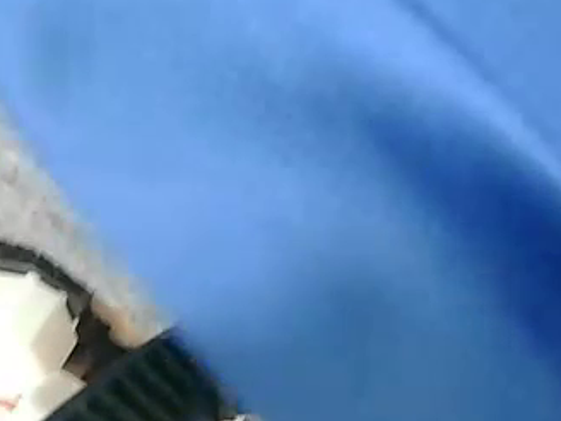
Depth-wise, point x=53, y=368 exceeds point x=185, y=365 by 82 mm.
The actual distance between point x=86, y=339 and point x=185, y=365 is close to 96 mm.
The distance between the lens and point x=43, y=397 is 195 mm.
The z-distance from the camera to point x=86, y=339 is 199 mm.
The z-distance from the camera to point x=17, y=406 is 203 mm.
Between point x=33, y=312 and point x=43, y=397, the distance is 30 mm.
